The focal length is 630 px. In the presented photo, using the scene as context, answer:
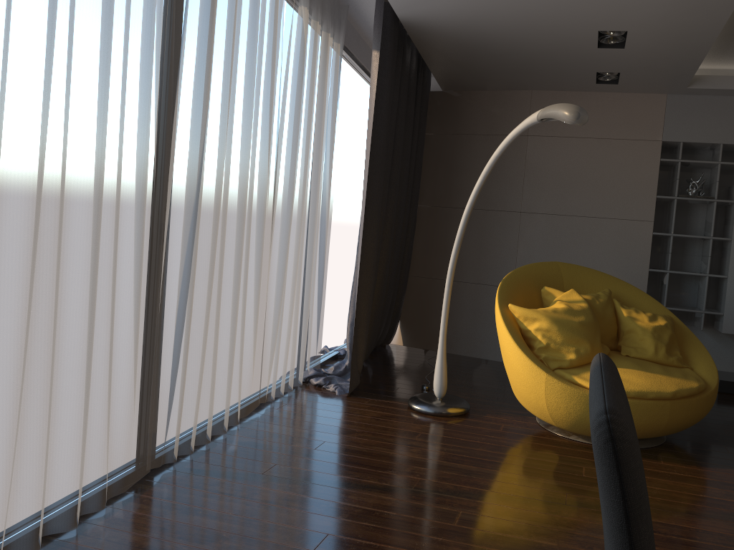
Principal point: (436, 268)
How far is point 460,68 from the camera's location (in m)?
5.18

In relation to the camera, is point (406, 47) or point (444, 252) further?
point (444, 252)

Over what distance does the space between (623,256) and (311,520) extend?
3959 millimetres

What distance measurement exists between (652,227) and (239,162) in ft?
12.2

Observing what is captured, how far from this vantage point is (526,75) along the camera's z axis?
5.22 metres

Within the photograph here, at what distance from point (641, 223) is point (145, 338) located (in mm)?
4261

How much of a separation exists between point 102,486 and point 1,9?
5.26 feet

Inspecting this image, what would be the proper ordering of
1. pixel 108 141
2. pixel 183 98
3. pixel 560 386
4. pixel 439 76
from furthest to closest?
pixel 439 76 > pixel 560 386 > pixel 183 98 > pixel 108 141

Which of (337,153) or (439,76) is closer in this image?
(337,153)

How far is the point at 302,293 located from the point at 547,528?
7.80ft

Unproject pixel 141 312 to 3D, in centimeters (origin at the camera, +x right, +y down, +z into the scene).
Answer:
(-116, 17, 248)

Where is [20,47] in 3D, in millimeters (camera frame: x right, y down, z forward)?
(-1183, -630, 1795)

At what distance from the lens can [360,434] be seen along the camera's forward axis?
3433 millimetres

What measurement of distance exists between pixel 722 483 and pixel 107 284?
2946 millimetres

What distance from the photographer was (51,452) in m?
2.08

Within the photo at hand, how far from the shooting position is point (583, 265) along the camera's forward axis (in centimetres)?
563

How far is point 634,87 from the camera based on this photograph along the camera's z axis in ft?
17.4

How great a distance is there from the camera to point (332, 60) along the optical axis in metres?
4.40

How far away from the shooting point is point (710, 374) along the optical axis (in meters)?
3.94

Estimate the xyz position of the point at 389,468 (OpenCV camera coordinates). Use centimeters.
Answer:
(-22, 94, 297)

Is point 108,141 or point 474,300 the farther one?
point 474,300

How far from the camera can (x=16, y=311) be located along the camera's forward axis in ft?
5.98

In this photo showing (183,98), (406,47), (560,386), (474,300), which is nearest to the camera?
(183,98)
